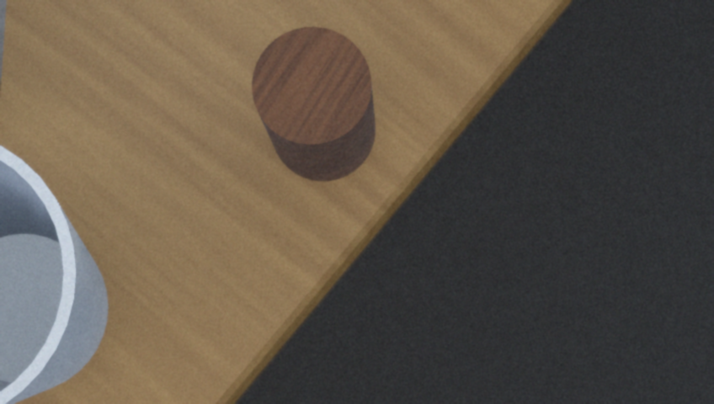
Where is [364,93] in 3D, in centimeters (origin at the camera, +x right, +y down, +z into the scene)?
(0.2, -2.9, 44.9)

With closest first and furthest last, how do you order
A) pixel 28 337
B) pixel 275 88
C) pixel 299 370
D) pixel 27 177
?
1. pixel 27 177
2. pixel 275 88
3. pixel 28 337
4. pixel 299 370

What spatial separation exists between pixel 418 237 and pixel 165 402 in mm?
817

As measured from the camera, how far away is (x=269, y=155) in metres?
0.516

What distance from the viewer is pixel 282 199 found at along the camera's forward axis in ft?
1.686

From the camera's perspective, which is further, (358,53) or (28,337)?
(28,337)

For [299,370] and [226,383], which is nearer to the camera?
[226,383]

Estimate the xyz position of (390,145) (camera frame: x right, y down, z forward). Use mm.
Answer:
(10, -17, 515)

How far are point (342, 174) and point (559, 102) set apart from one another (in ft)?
2.751

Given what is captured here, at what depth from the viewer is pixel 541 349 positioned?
130.2 cm

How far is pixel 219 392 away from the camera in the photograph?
507mm

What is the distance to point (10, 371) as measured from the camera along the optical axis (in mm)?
505

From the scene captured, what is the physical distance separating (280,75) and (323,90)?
1.2 centimetres

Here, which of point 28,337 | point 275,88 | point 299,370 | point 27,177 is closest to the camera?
point 27,177

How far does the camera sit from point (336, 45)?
45.1 centimetres

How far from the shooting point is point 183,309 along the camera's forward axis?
0.510 meters

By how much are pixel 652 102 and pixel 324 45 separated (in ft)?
2.981

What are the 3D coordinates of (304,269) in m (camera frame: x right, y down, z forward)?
(-0.016, 0.021, 0.511)

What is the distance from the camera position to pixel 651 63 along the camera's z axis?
1.330 m

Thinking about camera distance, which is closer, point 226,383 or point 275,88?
point 275,88

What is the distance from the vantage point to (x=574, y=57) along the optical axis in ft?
4.370

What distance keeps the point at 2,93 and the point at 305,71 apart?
4.70 inches
